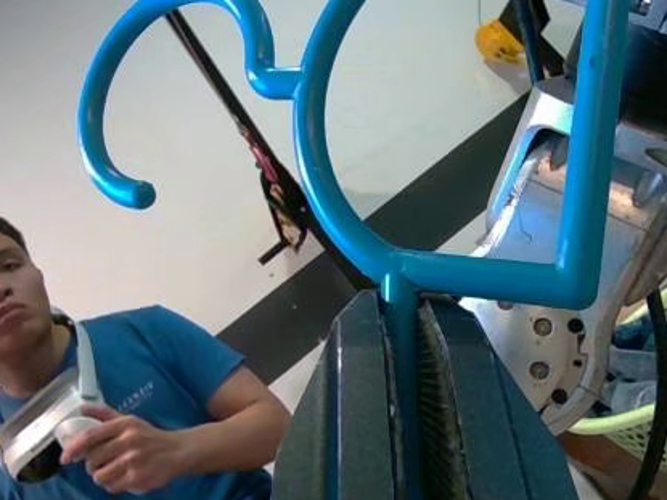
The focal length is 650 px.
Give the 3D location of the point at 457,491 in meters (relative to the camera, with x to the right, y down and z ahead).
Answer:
(0.013, 0.025, 0.067)

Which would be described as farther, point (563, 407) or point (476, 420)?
point (563, 407)

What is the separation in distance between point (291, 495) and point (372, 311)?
1.28 inches

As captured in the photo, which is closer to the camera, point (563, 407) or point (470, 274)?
point (470, 274)

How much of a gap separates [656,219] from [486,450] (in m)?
0.15

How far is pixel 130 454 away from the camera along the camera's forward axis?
2.483 ft

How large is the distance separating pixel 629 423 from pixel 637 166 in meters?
0.33

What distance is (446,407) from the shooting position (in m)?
0.08

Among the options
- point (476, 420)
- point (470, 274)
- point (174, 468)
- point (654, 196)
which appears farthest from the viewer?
point (174, 468)

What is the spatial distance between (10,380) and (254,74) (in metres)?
1.05

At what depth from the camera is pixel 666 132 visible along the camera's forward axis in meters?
0.19

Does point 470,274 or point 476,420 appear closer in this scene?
point 476,420

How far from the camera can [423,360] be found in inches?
3.67

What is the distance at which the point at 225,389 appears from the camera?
109.5 centimetres

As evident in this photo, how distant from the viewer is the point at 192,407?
1085 millimetres

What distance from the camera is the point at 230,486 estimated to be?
3.469 feet

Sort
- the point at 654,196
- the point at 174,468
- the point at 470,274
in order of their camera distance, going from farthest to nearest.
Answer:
1. the point at 174,468
2. the point at 654,196
3. the point at 470,274

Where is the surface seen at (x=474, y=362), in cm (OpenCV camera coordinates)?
(1.8, 1.4, 8.2)

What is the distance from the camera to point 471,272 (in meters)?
0.10

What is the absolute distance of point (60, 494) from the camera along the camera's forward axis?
103.1cm

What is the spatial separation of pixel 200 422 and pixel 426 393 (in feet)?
3.45

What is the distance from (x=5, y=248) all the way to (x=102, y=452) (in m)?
0.40

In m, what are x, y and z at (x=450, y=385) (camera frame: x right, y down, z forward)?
(0.014, 0.016, 0.079)
